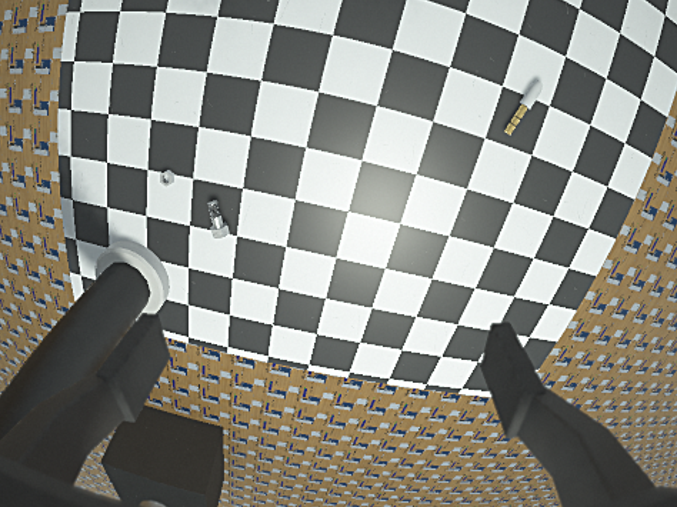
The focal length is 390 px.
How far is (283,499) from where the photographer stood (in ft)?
6.939

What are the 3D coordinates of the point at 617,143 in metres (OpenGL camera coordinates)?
(0.273, 0.111, -0.300)

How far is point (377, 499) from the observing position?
2072mm

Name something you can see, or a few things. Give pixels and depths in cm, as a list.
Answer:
- nut (163, 179): 33.6 cm
- plug (524, 104): 28.6 cm
- bolt (217, 222): 34.6 cm

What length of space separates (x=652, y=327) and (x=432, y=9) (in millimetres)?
1877

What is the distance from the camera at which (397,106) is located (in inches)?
11.94

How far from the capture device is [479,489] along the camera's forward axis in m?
2.024

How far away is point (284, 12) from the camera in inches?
10.57

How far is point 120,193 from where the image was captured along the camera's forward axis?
348mm

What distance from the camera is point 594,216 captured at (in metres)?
0.338

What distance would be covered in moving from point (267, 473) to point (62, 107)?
2173 millimetres

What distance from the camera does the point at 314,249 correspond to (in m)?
0.370

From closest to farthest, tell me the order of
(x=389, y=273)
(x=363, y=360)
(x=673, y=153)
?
1. (x=389, y=273)
2. (x=363, y=360)
3. (x=673, y=153)

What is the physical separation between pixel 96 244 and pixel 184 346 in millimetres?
1236

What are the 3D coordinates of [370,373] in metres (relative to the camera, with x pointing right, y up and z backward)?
(0.038, -0.144, -0.447)

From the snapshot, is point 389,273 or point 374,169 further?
point 389,273

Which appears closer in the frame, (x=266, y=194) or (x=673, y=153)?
(x=266, y=194)

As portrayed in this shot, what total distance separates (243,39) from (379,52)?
0.368 feet
